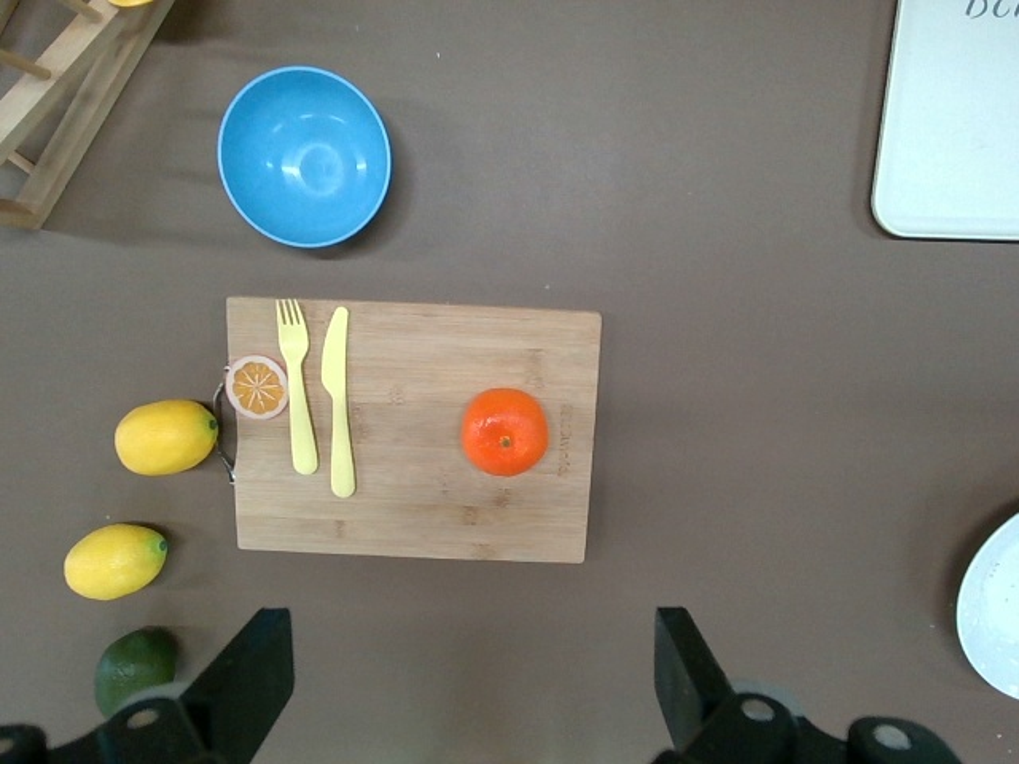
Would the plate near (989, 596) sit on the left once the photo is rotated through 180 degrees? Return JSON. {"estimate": "yes"}
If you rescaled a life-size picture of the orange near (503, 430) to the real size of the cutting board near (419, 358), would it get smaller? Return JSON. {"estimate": "no"}
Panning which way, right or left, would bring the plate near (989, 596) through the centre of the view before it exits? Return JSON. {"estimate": "right"}
